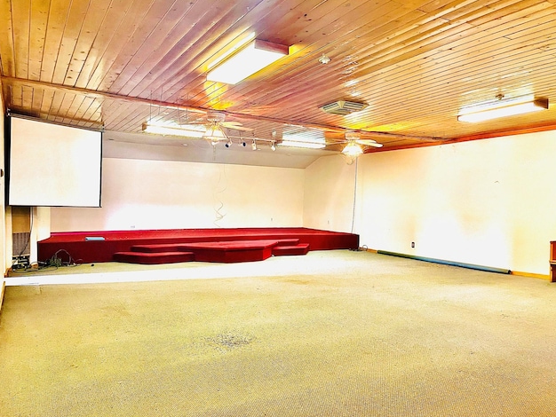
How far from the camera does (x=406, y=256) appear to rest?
9002 mm

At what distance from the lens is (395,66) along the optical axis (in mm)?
3820

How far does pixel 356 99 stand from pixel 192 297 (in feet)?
11.2

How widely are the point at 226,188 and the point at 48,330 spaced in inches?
301

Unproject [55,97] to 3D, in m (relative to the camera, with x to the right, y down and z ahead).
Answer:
(-3.07, -1.54, 5.23)

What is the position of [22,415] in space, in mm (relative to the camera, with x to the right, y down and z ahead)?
(-1496, 1215, 2224)

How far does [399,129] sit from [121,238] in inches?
237

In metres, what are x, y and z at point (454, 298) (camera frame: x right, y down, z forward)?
(2.40, 1.23, 5.18)

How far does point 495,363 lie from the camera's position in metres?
3.10

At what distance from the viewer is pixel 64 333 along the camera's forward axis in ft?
11.8

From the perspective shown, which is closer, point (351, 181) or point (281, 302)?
point (281, 302)

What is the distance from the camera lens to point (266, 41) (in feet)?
10.3

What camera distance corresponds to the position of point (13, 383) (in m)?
2.61

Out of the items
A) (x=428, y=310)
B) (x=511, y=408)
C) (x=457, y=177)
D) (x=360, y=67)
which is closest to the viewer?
(x=511, y=408)

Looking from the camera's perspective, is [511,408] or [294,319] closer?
[511,408]

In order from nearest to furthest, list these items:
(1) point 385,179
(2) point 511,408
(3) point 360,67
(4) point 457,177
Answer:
(2) point 511,408
(3) point 360,67
(4) point 457,177
(1) point 385,179

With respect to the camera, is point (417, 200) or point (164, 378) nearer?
point (164, 378)

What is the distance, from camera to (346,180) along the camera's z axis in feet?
35.2

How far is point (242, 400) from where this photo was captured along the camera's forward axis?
96.4 inches

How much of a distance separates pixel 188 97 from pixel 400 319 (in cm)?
378

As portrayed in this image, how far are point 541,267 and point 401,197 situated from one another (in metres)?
3.28

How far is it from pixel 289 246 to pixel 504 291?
4906 mm

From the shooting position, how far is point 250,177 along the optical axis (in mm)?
11410
